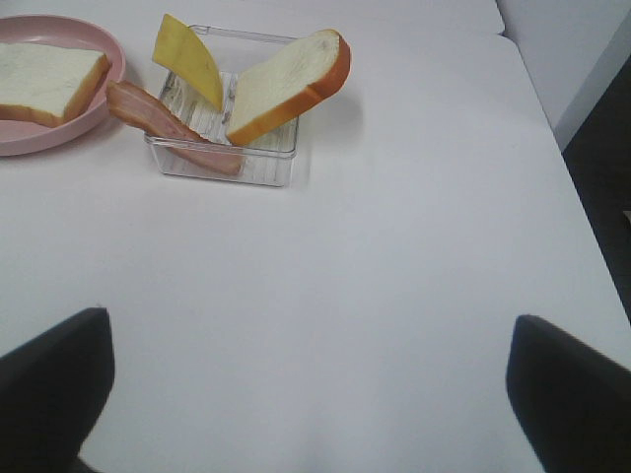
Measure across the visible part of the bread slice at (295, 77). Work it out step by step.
Actual span ≈ 13.1 cm
Endpoints: (229, 118), (348, 46)
Apparent span = sqrt((348 - 229)^2 + (118 - 46)^2) = 139 px
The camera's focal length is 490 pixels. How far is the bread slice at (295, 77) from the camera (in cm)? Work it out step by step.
Depth = focal length * actual span / apparent span = 490 * 13.1 / 139 = 46.2 cm
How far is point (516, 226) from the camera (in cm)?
45.2
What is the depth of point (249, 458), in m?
0.313
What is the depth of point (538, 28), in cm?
59.8
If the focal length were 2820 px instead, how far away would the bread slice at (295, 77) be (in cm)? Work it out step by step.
Depth = focal length * actual span / apparent span = 2820 * 13.1 / 139 = 265.8 cm
